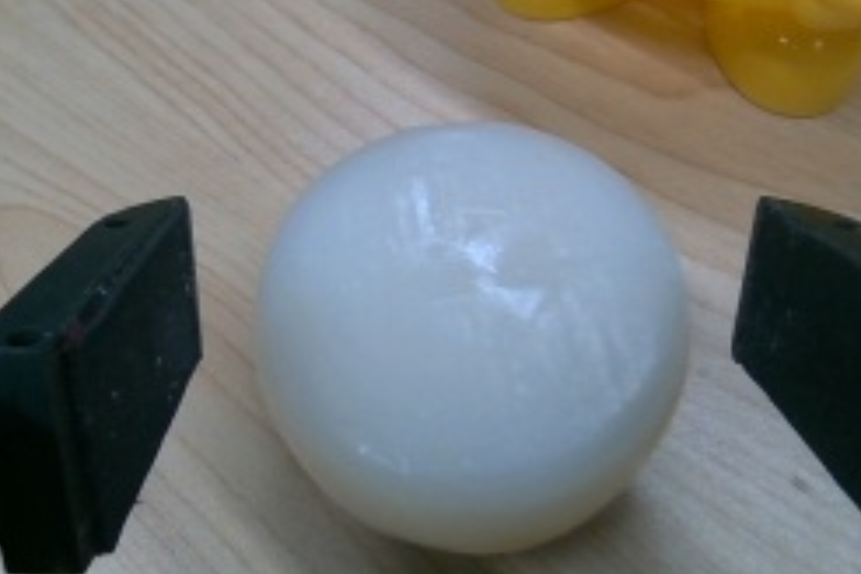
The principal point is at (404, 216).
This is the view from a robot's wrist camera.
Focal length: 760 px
Relative to the camera, where is the white ball? Axes are x forward, y left, z up; units are cm. Answer: (10.4, -1.0, -1.6)
